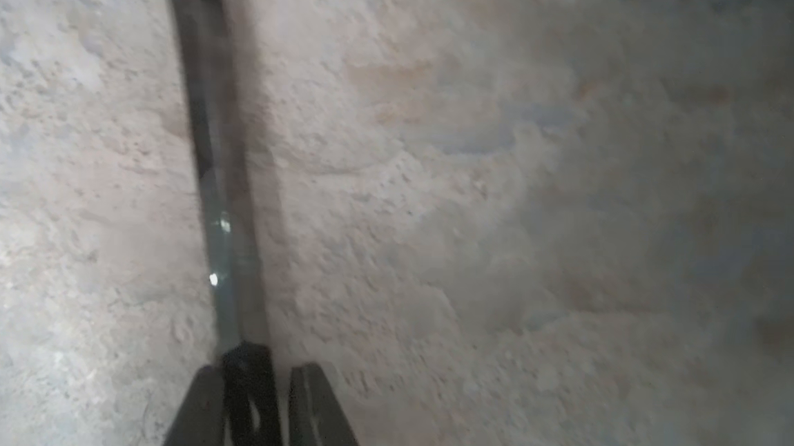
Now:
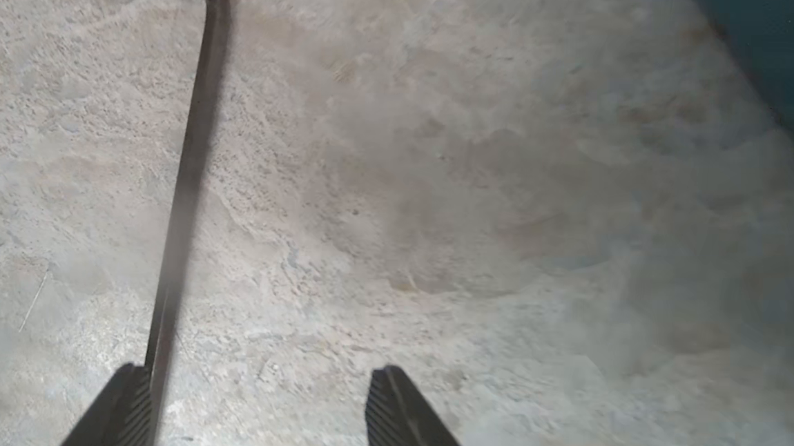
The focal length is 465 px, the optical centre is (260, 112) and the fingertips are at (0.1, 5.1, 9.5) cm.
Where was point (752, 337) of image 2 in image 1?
[683, 304]
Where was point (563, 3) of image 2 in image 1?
out of view
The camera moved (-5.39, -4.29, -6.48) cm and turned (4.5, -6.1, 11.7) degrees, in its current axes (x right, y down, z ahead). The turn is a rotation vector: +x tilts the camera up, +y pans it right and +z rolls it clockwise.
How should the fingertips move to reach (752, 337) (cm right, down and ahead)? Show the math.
Same point in image 1: (683, 304)
Lens distortion: small
With the camera's turn undone = (683, 304) rotated by (-4.5, 6.1, -11.7) degrees = (840, 264)
Disparity in x = 840 - 752 = 88 px
Pixels from centre = 840 - 260 = 580 px
Depth = (focal length * move right - pixels from centre * move ahead) / disparity = (465 * (-5.39) - 580 * (-6.48)) / 88 = (-2506.35 - (-3758.4)) / 88 = 1252.05 / 88 = 14.2 cm
Right of the camera: about 15.1 cm
Down from the camera: about 6.4 cm
Offset = (right, down, depth) - fingertips = (15.1, 6.4, 14.2) - (0.1, 5.1, 9.5) = (15.0, 1.3, 4.7) cm
Would the fingertips close on that exact spot? no
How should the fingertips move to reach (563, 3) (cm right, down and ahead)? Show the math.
Same point in image 1: out of view, so can't triangulate
Depth by eye: about 15.8 cm
Right of the camera: about 10.3 cm
Down from the camera: about -3.5 cm
Offset = (right, down, depth) - fingertips = (10.3, -3.5, 15.8) - (0.1, 5.1, 9.5) = (10.2, -8.6, 6.3) cm
Would the fingertips close on that exact spot? no
